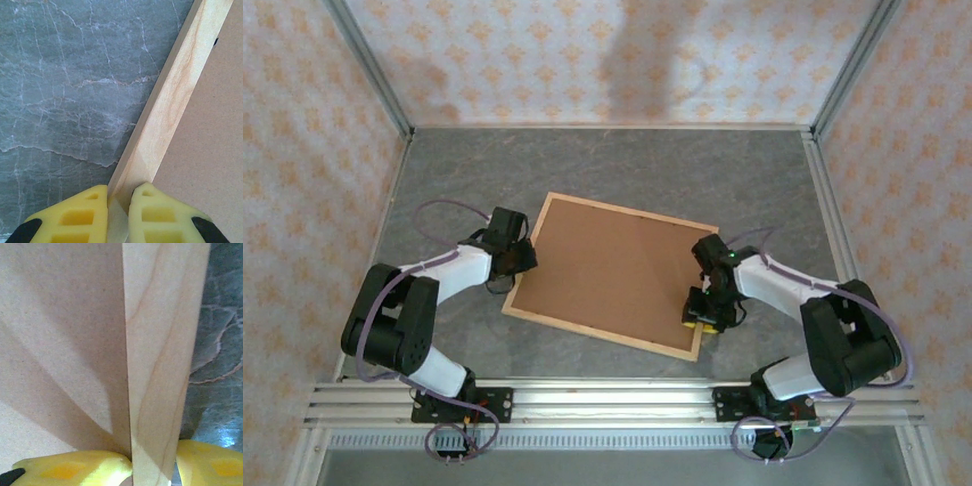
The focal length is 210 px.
(1) How big is the sideways gap from the hand to the strip at (162, 349), and which way?
Solution: right by 0.004 m
